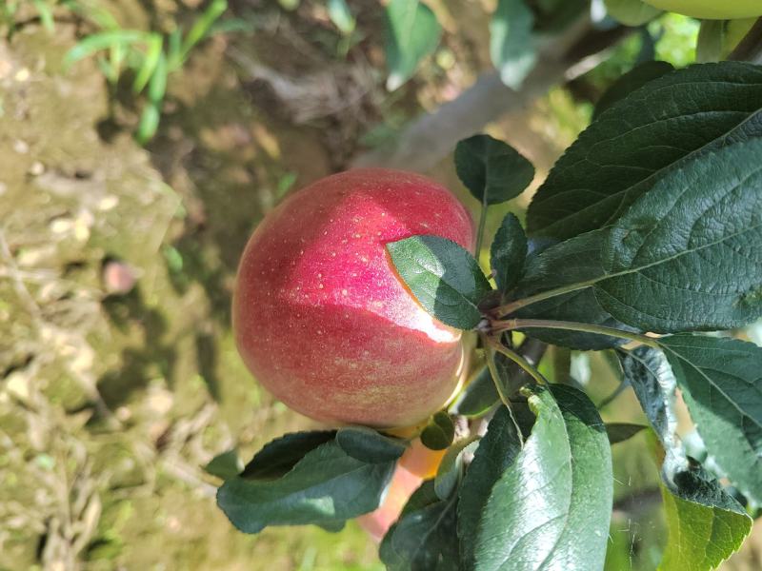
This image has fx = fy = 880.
Q: How long is the leaf stem at x=571, y=326 from one end to the other?
A: 4.8 cm.
Q: I'd like to know the width of the green leaf at x=305, y=490.
A: 2.5 cm.
Q: In the real world, how wide is the leaf stem at x=571, y=326?
A: 0.2 cm.
Q: 4.2 cm: is the red apple at x=349, y=302 wider than that? Return a boolean.
A: True
Q: Find the depth of the red apple at x=349, y=302.
A: 26.5 cm.
Q: Please report the distance between the lens and the green leaf at x=305, y=490.
A: 26.9 cm.
